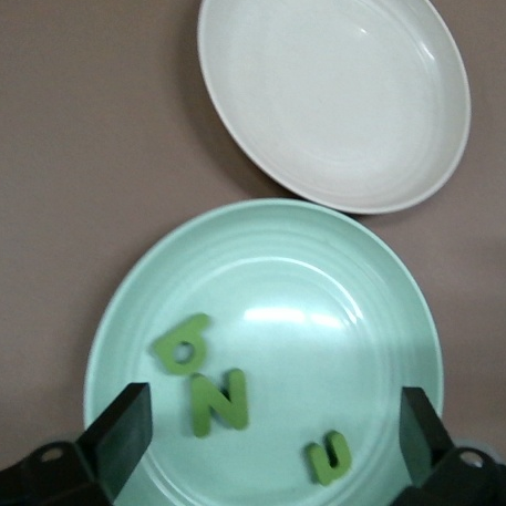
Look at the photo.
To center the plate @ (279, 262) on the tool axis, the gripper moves 0.4 cm to the left and 4.3 cm up.
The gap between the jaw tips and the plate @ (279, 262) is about 10.8 cm.
